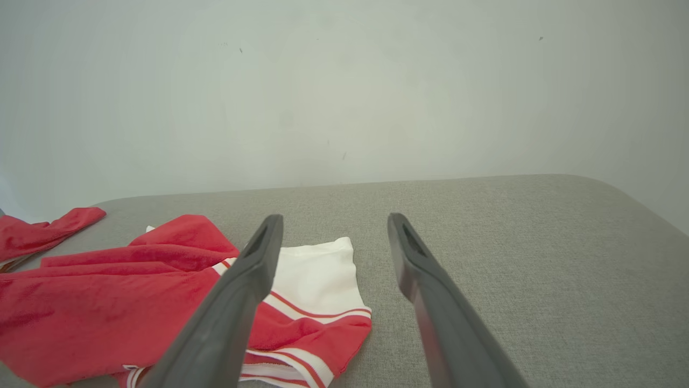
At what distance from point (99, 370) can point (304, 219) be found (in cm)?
24.2

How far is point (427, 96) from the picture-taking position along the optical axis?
510 mm

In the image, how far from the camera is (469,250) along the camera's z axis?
279 millimetres

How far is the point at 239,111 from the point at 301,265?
1.450 ft

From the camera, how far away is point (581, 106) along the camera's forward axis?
47.7 centimetres

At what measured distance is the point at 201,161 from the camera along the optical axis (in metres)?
0.65

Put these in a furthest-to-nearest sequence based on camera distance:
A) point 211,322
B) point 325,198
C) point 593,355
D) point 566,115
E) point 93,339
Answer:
point 566,115
point 325,198
point 93,339
point 593,355
point 211,322

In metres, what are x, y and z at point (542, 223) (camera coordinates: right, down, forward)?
(0.237, 0.036, 0.307)

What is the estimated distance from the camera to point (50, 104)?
636 mm

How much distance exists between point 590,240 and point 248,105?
1.982 feet

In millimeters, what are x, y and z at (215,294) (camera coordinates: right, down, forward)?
(-35, 28, 72)

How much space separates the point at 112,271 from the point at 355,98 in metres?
0.46

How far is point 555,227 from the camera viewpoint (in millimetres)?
300

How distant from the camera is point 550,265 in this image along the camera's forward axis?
251 mm

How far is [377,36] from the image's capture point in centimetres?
47.6

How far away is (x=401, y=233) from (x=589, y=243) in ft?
0.99

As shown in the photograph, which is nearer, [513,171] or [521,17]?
[521,17]

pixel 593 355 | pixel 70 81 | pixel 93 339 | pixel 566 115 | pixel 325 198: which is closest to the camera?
pixel 593 355

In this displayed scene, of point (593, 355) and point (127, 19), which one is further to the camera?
point (127, 19)

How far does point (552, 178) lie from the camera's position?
16.27 inches

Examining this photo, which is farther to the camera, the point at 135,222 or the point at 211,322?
the point at 135,222

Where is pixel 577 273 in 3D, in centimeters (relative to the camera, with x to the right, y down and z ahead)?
(22.1, 7.5, 24.0)

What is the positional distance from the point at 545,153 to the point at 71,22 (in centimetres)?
103.7
